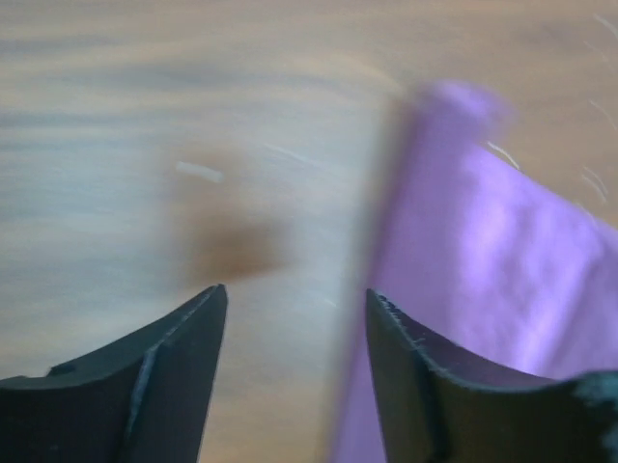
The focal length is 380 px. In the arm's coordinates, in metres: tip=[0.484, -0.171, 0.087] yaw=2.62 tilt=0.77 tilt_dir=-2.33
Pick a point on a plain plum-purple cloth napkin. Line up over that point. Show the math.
Plain plum-purple cloth napkin: at (492, 260)
Going straight down, the gripper lands at: (271, 265)
Gap right in the image ≈ 0.151 m
Gap up in the image ≈ -0.003 m
Image right, in the arm's axes = (cos(yaw), sin(yaw)) = (cos(2.62), sin(2.62)) = (-0.867, 0.498)
Image up, in the arm's axes = (-sin(yaw), cos(yaw)) = (-0.498, -0.867)
Move = gap right × image right + gap up × image up = 0.151 × (-0.867, 0.498) + (-0.003) × (-0.498, -0.867) = (-0.129, 0.078) m
Goal = tip + move = (0.484, -0.171) + (-0.129, 0.078) = (0.355, -0.093) m
Distance to move = √((-0.129)² + 0.078²) = 0.151 m
Lined up before moving (within 0.02 m)? 0.151 ≥ 0.02, so no
